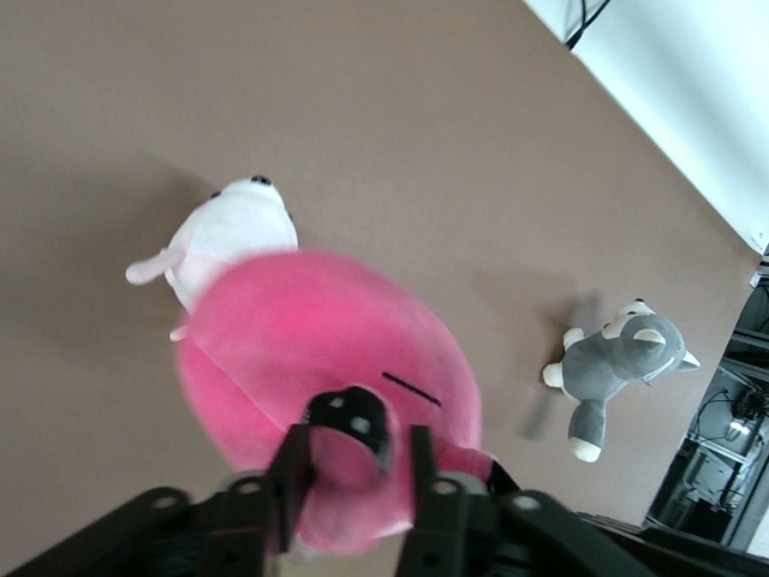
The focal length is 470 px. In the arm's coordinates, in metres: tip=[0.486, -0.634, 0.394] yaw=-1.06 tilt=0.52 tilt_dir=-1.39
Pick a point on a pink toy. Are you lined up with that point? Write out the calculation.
Pink toy: at (325, 337)
Spot straight below the gripper: (359, 469)
Error right in the image ≈ 0.000 m
Error up in the image ≈ 0.041 m
Image right, in the arm's axes = (cos(yaw), sin(yaw)) = (cos(-1.06), sin(-1.06)) = (0.489, -0.872)
Image up, in the arm's axes = (-sin(yaw), cos(yaw)) = (0.872, 0.489)
Move = error right × image right + error up × image up = 0.000 × (0.489, -0.872) + 0.041 × (0.872, 0.489) = (0.036, 0.020) m
Goal = tip + move = (0.486, -0.634) + (0.036, 0.020) = (0.522, -0.614) m
Distance to move = √(0.036² + 0.020²) = 0.041 m
Lined up (within 0.02 m)? 0.041 ≥ 0.02, so no
